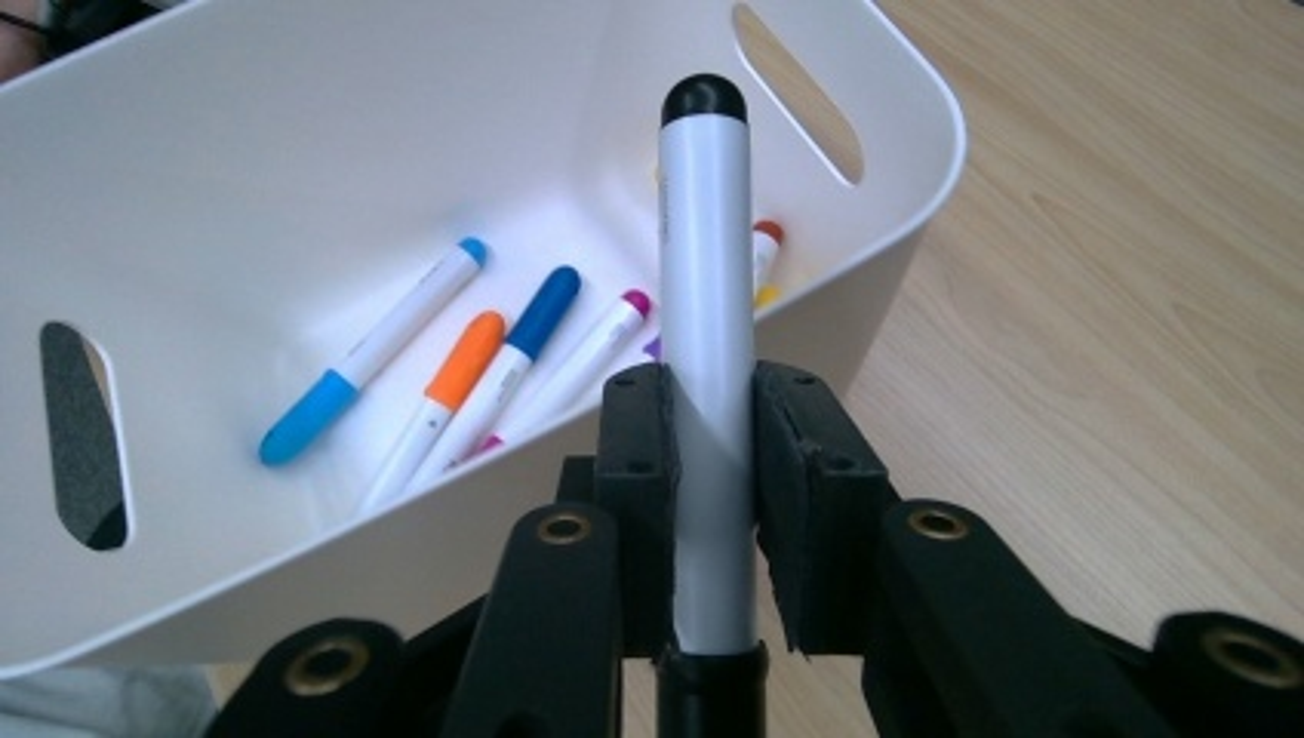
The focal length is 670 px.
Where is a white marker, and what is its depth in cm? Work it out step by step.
Position in the image: (708, 352)
Edges: (703, 75), (713, 653)
Apparent size = √((713 − 703)² + (653 − 75)²) = 578 px
Actual size ≈ 8.8 cm
Depth = focal length × actual size / apparent size = 670 × 8.8 / 578 = 10.2 cm
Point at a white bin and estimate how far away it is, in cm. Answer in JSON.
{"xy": [250, 158], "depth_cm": 25.2}
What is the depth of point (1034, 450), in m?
0.266
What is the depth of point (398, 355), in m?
0.311
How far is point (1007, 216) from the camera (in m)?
0.310
